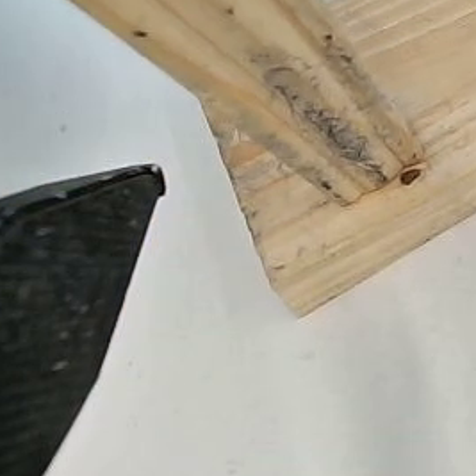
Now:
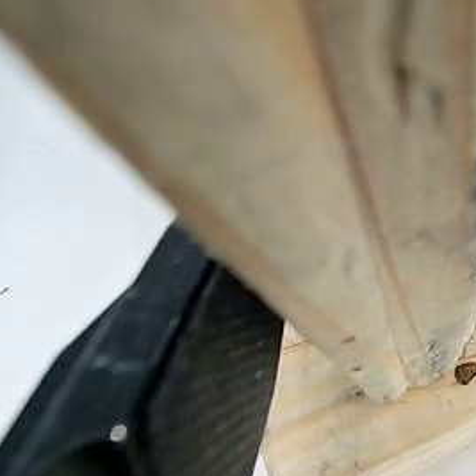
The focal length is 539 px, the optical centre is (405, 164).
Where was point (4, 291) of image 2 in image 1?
hidden
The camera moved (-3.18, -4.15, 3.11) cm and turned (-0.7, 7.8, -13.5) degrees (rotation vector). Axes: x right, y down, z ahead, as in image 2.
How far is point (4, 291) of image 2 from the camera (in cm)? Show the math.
Same point in image 1: hidden, so can't triangulate
Estimated depth ~ 18.9 cm
